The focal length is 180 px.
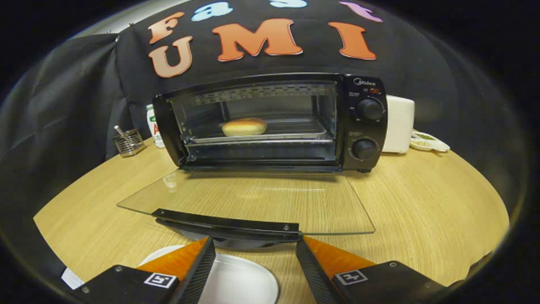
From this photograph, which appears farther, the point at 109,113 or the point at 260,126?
the point at 109,113

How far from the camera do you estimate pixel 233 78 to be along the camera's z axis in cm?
24.8

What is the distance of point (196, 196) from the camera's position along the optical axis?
277mm

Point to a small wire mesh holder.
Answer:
(130, 142)

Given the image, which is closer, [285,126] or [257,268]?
[257,268]

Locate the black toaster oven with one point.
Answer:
(272, 120)

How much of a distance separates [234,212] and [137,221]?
0.553 feet

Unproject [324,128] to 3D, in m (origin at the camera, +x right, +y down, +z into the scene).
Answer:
(0.092, -0.046, 0.301)

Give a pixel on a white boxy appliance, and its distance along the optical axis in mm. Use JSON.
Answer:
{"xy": [399, 124], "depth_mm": 301}

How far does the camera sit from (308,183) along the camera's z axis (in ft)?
0.96

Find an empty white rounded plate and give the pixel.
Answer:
(239, 299)

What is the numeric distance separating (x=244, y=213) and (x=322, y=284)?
0.18 m

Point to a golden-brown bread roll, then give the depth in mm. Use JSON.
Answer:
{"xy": [244, 127], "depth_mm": 309}

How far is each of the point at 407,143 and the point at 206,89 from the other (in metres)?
0.41

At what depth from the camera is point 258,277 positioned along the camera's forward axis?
0.13 meters

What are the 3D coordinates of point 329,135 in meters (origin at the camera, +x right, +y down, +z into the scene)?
(0.094, -0.031, 0.279)

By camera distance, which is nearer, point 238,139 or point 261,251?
point 261,251

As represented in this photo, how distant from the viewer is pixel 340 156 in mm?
268

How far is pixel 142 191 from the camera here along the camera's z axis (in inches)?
11.84

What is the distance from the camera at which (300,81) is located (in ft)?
0.77

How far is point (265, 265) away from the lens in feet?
0.50

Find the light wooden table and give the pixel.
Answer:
(426, 203)

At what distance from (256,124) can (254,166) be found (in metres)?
0.08
